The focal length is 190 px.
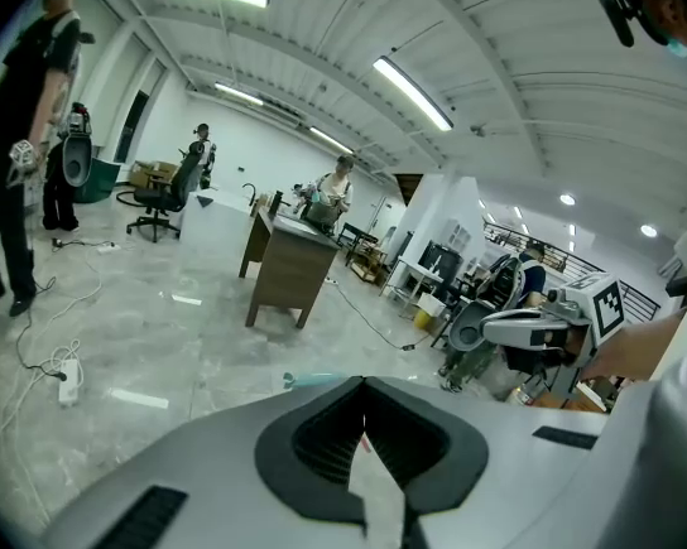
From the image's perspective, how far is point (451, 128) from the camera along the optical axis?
1.818 m

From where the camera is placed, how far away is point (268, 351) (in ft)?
3.804

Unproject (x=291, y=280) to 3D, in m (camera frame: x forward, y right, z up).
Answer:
(1.289, -0.357, -0.041)

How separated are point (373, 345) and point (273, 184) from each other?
16.475ft

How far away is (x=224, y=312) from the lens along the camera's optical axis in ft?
4.215

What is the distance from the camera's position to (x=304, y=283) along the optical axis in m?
1.350

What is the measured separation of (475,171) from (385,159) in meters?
2.364

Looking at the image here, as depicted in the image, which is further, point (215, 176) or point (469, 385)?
point (215, 176)

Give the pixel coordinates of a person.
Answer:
(11,153)

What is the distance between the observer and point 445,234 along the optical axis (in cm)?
433.6

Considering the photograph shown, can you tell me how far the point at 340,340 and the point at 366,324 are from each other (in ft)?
1.830

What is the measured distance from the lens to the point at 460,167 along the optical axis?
2.931 meters

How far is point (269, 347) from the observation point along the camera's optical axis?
1.191m

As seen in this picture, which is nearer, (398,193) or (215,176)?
(215,176)

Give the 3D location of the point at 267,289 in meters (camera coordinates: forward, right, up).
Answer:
(1.229, -0.506, -0.097)

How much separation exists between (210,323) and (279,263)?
624mm

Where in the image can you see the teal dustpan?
(320,376)

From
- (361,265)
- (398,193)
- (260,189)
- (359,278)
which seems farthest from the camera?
(398,193)

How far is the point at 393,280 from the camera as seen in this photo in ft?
11.108
